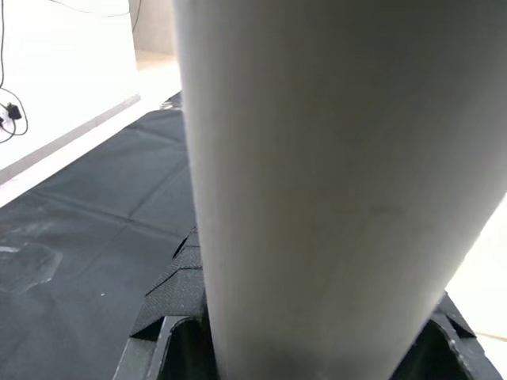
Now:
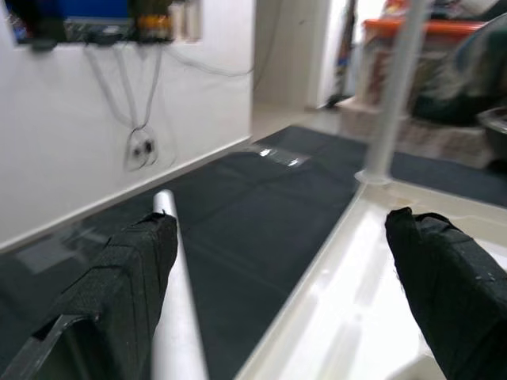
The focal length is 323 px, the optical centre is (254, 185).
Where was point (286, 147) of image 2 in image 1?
hidden
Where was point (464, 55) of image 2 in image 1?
out of view
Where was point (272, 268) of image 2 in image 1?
hidden
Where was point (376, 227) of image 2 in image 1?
hidden
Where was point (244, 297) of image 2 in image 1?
hidden
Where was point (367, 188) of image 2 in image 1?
hidden
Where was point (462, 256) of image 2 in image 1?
on the gripper
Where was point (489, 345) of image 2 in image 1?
on the gripper
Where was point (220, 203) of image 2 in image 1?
[158, 177]
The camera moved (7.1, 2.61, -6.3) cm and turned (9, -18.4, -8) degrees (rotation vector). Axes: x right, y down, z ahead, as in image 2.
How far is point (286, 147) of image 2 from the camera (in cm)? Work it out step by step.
Match in image 1: hidden, so can't triangulate
Estimated depth ≈ 78.5 cm
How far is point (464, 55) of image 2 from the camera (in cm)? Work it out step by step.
Match in image 1: out of view, so can't triangulate
Estimated depth ≈ 101.0 cm
